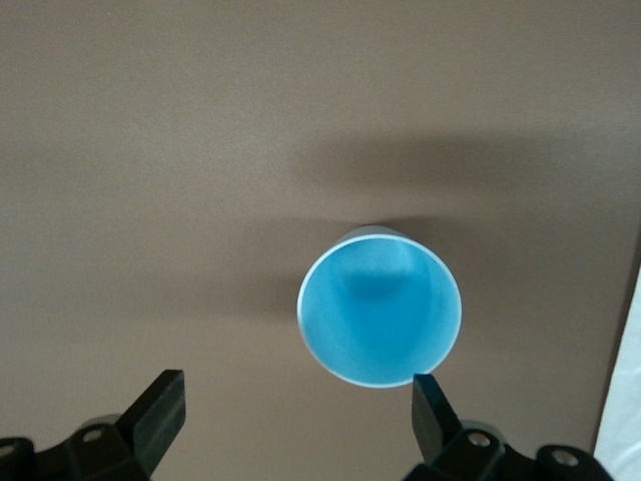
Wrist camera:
1. Along the approach vector, what's the offset from the TCP to the blue cup located at (381,318)? (in metres) Number only.
0.086
2. What's the left-right separation from the fingertips to the blue cup located at (381,318)? (in metres) Number only. Use signs: + is right.
+0.047
